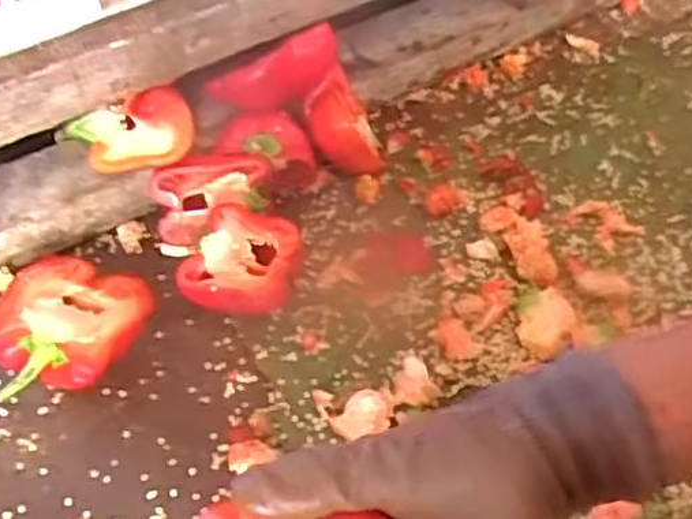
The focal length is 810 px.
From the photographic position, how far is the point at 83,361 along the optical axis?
0.511 m

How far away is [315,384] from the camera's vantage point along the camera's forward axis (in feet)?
1.754

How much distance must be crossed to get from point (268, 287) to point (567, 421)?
0.911 ft

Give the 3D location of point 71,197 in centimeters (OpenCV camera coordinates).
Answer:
(-20.1, -4.5, 58.9)

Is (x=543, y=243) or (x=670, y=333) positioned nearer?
(x=670, y=333)

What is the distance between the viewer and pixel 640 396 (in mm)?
313

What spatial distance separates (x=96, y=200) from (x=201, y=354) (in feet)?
0.472

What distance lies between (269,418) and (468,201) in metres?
0.240

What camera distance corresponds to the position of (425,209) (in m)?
0.630

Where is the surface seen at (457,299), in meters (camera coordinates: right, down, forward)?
(0.079, 0.029, 0.573)

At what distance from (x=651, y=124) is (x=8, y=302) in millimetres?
529

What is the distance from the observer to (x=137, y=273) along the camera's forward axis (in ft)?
1.993

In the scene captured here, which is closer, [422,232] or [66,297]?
[66,297]

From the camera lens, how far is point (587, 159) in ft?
2.198

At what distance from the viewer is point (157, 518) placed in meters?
0.490

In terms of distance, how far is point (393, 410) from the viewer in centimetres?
50.2

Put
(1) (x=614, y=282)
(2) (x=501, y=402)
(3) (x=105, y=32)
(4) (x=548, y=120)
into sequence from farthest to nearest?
(4) (x=548, y=120) → (1) (x=614, y=282) → (3) (x=105, y=32) → (2) (x=501, y=402)

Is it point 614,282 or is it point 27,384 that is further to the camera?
point 614,282

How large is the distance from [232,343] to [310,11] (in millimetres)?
248

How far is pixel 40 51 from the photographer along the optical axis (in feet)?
1.631

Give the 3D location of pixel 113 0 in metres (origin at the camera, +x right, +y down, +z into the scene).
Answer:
(-0.150, -0.167, 0.521)

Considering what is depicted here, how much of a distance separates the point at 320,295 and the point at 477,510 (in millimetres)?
288

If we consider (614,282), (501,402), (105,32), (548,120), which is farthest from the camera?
(548,120)
